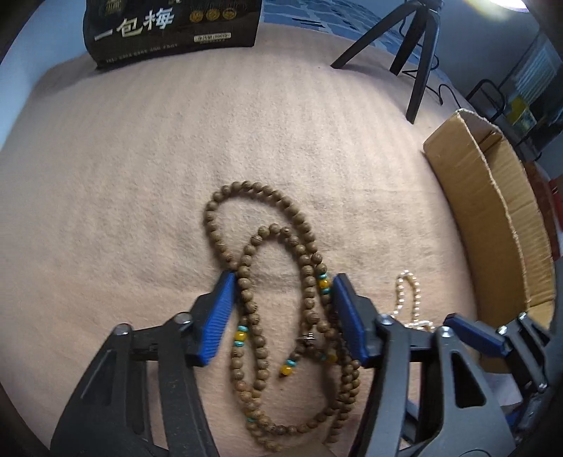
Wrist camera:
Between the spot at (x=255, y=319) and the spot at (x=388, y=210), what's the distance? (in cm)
11.8 cm
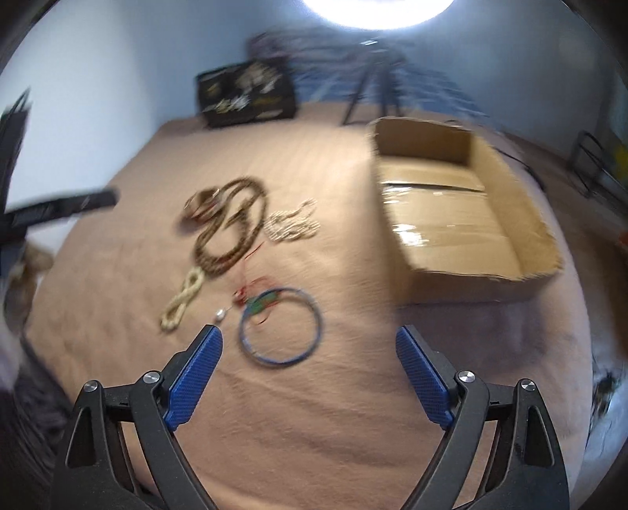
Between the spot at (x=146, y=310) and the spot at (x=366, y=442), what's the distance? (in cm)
25.2 cm
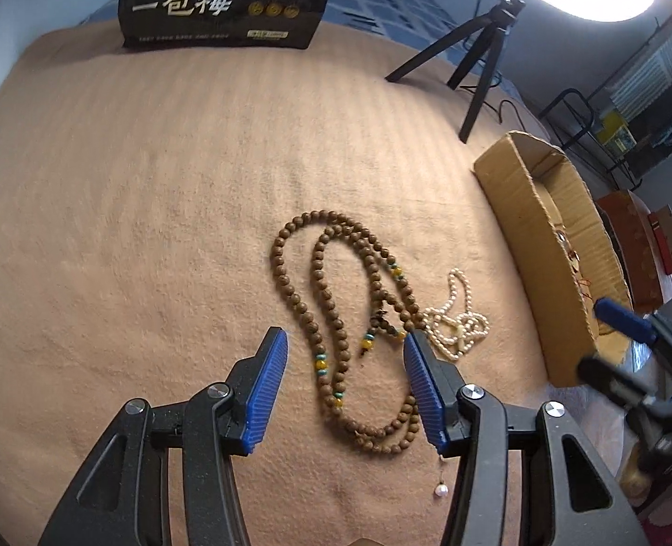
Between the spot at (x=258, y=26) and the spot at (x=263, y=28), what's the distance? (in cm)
0.7 cm
